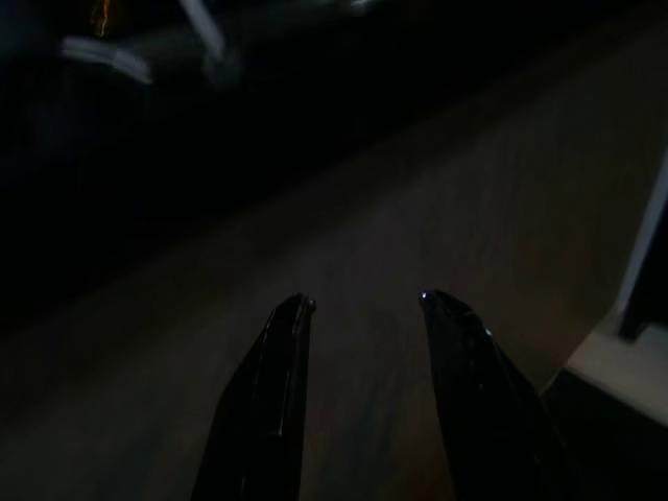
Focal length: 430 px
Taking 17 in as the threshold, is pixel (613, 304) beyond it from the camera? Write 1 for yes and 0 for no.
1
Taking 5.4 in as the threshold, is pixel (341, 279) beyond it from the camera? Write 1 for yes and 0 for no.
1
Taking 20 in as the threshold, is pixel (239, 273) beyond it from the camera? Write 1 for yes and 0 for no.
0
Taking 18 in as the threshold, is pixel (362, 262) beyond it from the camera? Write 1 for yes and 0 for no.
0
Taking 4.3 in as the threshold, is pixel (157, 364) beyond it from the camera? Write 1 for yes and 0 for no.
1
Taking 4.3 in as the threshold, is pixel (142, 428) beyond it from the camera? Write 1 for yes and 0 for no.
1
